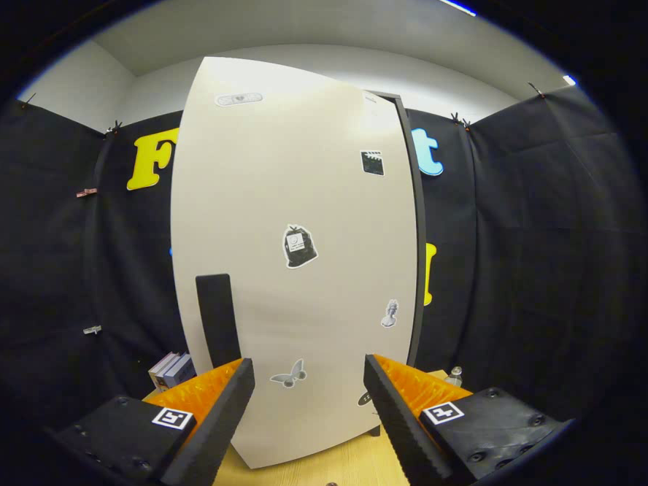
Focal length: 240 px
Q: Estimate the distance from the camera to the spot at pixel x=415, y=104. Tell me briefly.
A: Depth: 0.915 m.
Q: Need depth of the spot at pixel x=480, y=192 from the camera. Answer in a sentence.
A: The camera is 0.871 m from the spot at pixel x=480, y=192.
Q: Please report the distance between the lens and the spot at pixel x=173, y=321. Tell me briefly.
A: Close to 0.698 m.
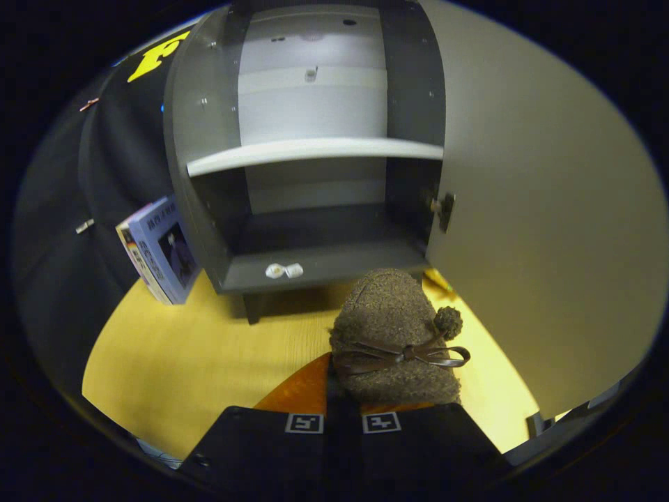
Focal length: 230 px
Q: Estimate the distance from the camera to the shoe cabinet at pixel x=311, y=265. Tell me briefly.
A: Depth: 0.346 m.
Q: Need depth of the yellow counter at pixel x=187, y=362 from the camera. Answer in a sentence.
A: The camera is 0.300 m from the yellow counter at pixel x=187, y=362.
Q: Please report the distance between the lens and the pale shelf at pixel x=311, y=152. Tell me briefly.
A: Close to 0.229 m.
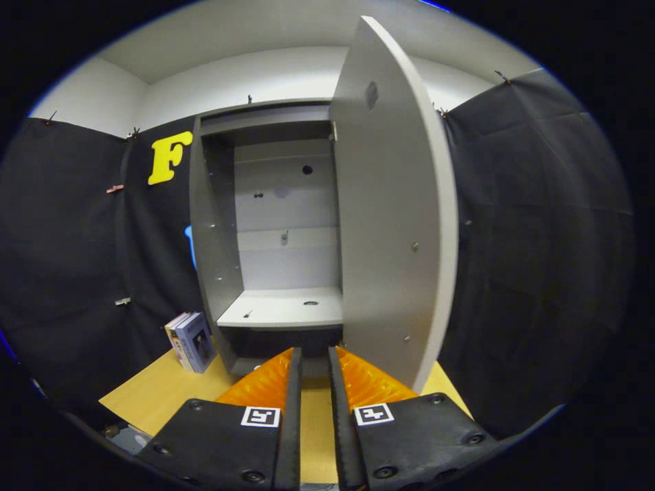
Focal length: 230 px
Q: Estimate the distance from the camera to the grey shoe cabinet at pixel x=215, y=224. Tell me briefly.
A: Depth: 0.544 m.
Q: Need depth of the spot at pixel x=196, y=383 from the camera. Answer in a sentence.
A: The camera is 0.531 m from the spot at pixel x=196, y=383.
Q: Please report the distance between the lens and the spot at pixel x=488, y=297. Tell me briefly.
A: Close to 0.772 m.
